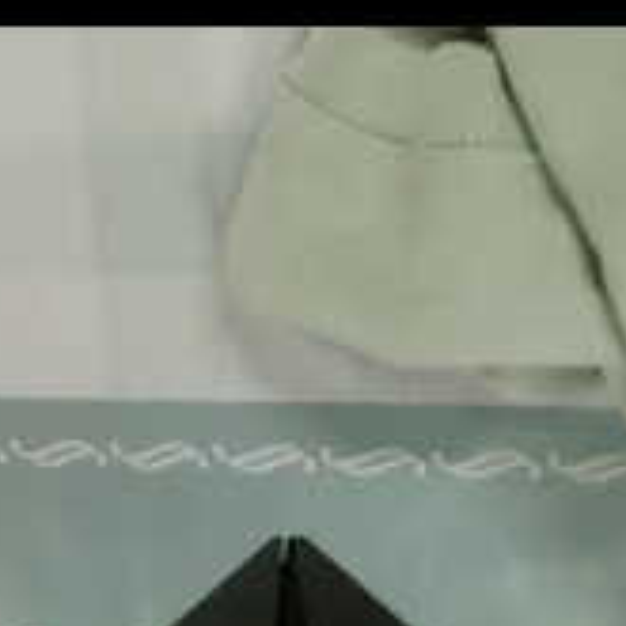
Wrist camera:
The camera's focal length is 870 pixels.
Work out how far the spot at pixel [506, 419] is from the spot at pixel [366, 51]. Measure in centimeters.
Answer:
Approximately 11.9 centimeters.
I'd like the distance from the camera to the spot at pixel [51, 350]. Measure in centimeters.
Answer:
Approximately 28.7 centimeters.
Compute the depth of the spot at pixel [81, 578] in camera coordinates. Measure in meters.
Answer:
Approximately 0.308 meters.
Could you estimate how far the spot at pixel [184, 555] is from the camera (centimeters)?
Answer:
Approximately 30.1 centimeters.
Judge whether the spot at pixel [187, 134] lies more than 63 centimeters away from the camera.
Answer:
No.
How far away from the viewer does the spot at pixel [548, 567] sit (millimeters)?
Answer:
Approximately 287 millimeters.
